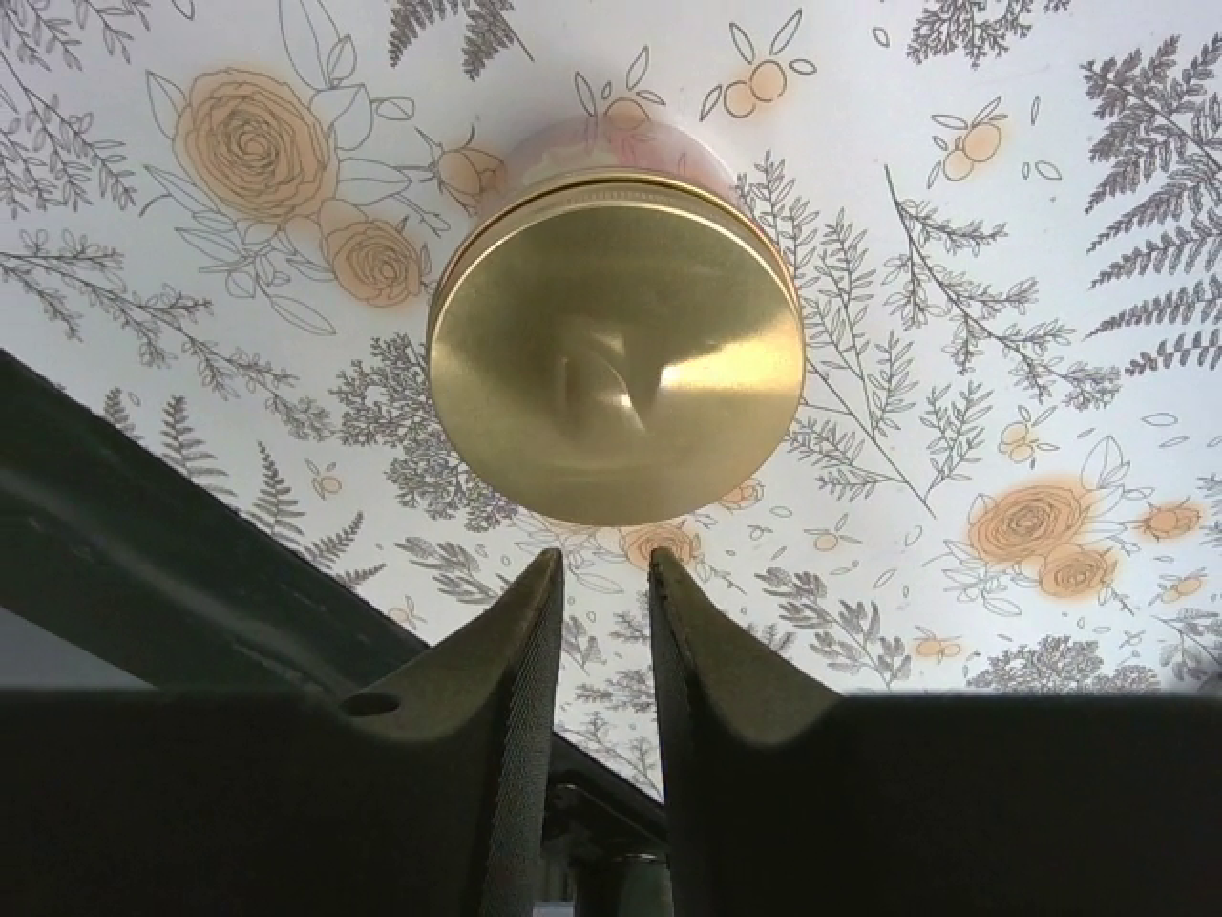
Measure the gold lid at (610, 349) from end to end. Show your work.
Real span ~ 7.8 cm
Edge pixels: (430, 349), (802, 349)
Span in the image = 802 - 430 = 372 px
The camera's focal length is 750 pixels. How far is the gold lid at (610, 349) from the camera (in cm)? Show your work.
Depth = focal length * real span / span in the image = 750 * 7.8 / 372 = 15.7 cm
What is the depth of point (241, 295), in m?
0.223
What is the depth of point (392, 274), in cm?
21.9
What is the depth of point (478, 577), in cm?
30.2
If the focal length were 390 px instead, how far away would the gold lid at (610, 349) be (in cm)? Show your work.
Depth = focal length * real span / span in the image = 390 * 7.8 / 372 = 8.2 cm
